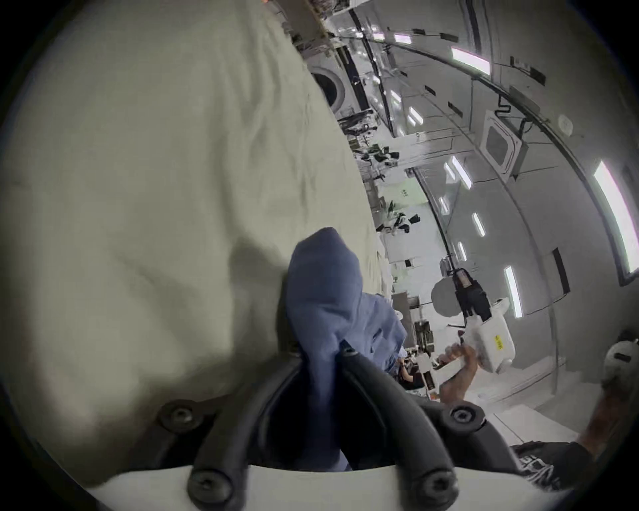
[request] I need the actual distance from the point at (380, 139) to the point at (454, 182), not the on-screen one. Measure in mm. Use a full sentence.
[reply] A string stretched from the point at (380, 139) to the point at (454, 182) would measure 4105 mm.
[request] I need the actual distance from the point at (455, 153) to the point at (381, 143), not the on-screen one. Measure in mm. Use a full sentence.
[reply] A string stretched from the point at (455, 153) to the point at (381, 143) would measure 3080 mm.
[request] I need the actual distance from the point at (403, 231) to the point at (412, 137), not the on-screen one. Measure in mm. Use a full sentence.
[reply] A string stretched from the point at (403, 231) to the point at (412, 137) would measure 4355 mm.
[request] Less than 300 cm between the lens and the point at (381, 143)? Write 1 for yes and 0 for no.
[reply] 0
